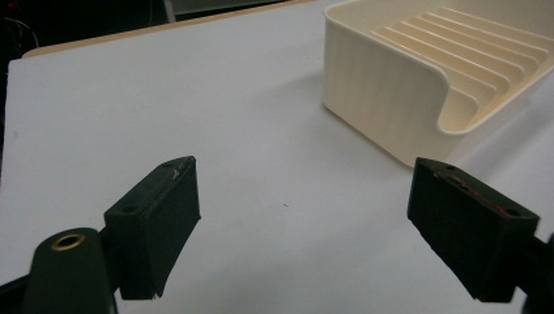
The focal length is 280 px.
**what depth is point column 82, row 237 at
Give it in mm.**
62

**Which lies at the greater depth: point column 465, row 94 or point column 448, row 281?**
point column 465, row 94

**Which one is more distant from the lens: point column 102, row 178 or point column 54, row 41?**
point column 54, row 41

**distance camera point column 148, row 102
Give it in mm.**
297

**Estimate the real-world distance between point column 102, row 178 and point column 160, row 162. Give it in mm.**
45

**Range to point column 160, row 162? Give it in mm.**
240

